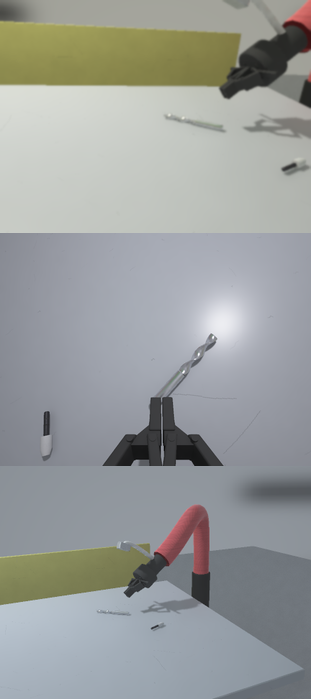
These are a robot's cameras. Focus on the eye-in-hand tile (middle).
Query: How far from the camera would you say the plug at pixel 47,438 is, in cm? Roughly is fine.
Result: Roughly 21 cm.
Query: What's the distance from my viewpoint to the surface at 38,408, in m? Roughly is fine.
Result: Roughly 0.24 m.
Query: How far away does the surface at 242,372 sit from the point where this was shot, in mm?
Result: Roughly 207 mm.
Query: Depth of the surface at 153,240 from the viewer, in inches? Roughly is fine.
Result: Roughly 13 in.
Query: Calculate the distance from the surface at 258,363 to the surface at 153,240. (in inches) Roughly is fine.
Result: Roughly 11 in.
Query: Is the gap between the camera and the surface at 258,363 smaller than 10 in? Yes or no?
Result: Yes.
